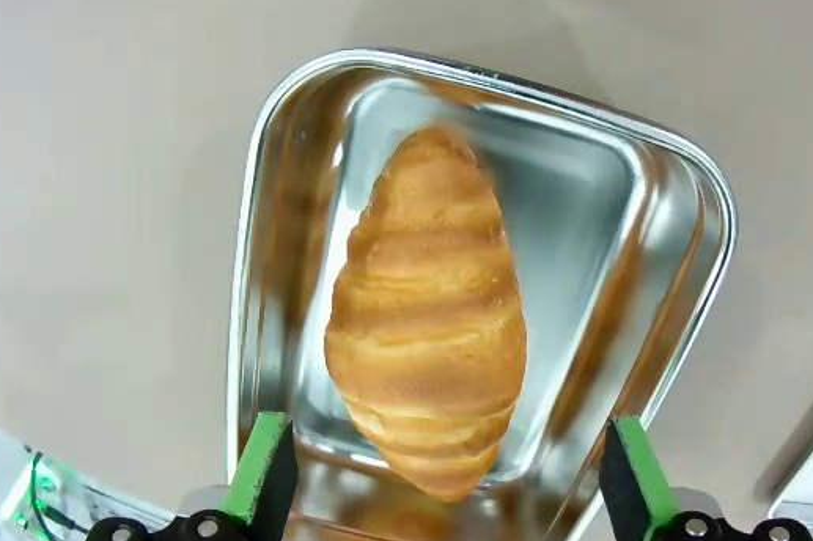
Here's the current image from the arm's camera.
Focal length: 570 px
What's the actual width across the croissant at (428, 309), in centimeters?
6.3
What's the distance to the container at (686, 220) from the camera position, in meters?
0.158
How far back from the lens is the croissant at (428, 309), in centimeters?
16.9
